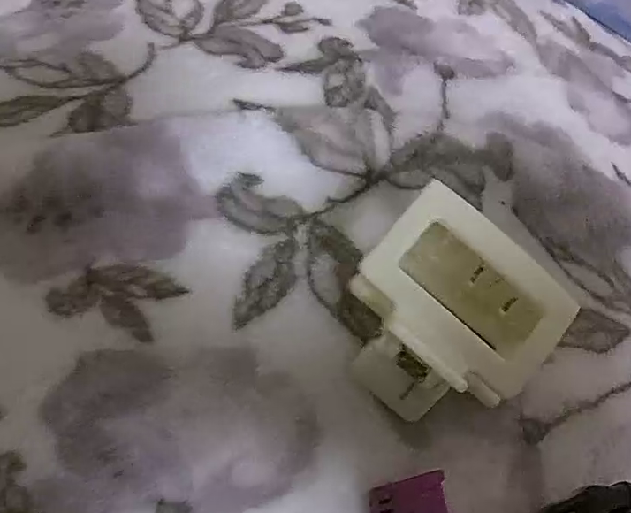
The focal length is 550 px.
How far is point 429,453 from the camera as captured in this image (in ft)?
0.438

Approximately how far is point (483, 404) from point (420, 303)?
32mm

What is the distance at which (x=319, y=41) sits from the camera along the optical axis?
202 millimetres

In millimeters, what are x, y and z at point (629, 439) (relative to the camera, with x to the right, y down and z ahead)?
(102, 51, 146)

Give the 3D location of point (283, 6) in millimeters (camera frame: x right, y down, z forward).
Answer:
(-11, -106, 210)

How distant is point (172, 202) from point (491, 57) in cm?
15.2

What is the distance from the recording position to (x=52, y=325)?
0.131 meters

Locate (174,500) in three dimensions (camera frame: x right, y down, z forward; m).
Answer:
(-0.033, 0.057, 0.116)

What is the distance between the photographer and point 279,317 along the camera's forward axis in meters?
0.144

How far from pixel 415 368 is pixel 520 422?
0.042 m

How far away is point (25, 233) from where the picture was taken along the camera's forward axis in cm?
14.3

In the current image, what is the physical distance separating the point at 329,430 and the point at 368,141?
8.6cm

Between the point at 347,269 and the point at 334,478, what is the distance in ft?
0.190

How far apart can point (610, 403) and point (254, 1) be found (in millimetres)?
199

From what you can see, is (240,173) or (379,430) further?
(240,173)

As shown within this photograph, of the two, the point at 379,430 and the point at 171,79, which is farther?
the point at 171,79

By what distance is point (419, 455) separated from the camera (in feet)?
0.436

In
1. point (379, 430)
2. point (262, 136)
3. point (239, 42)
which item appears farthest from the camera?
point (239, 42)

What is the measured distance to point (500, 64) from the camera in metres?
0.218

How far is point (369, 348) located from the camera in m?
0.135

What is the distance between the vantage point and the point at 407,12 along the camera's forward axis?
0.732 feet

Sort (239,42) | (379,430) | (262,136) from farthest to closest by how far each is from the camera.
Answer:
1. (239,42)
2. (262,136)
3. (379,430)

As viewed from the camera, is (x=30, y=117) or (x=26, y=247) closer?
(x=26, y=247)
